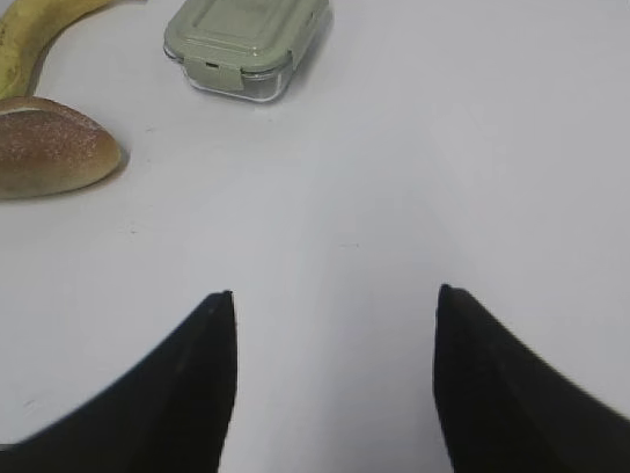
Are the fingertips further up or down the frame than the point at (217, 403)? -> up
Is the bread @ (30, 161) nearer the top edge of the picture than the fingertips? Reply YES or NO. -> YES
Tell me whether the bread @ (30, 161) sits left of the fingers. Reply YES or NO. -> YES
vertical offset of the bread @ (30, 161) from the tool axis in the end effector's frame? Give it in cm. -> 5 centimeters down
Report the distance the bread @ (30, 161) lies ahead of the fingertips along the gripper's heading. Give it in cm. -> 26 centimeters
